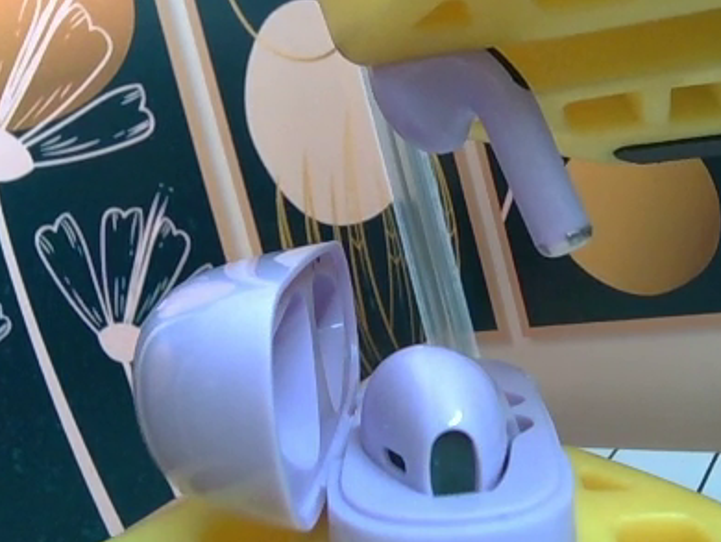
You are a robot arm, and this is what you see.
The lilac earbud at [531, 178] appears at a camera distance of 76 millimetres.
distance from the lilac earbud at [531, 178] to the surface at [117, 32] is roughly 621 millimetres
The camera is separated from the surface at [117, 32] by 624 millimetres.
In this image, the depth of the surface at [15, 113] is roughly 559 millimetres.
Between the surface at [426, 0] and the surface at [673, 381], the more distant from the lens is the surface at [673, 381].
Seen from the camera, the surface at [714, 2] lies at a depth of 66 millimetres.
The camera sees the surface at [276, 34] at a depth of 757 millimetres.
